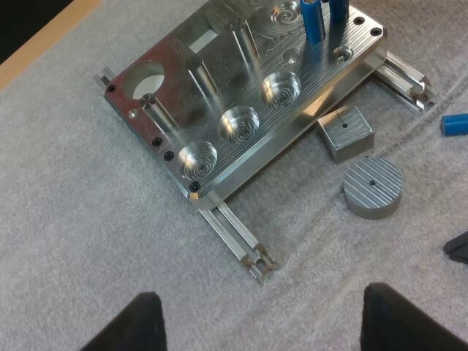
Question: Distance of the cylinder near (316,33) relative to the grey disc near (373,186)? Report lengths in centimeters. A rough figure will do.
Answer: It comes to 15 centimeters.

Question: Grasp planning: width of the grey disc? Report lengths in centimeters. A rough figure will do.
Answer: 5 centimeters wide.

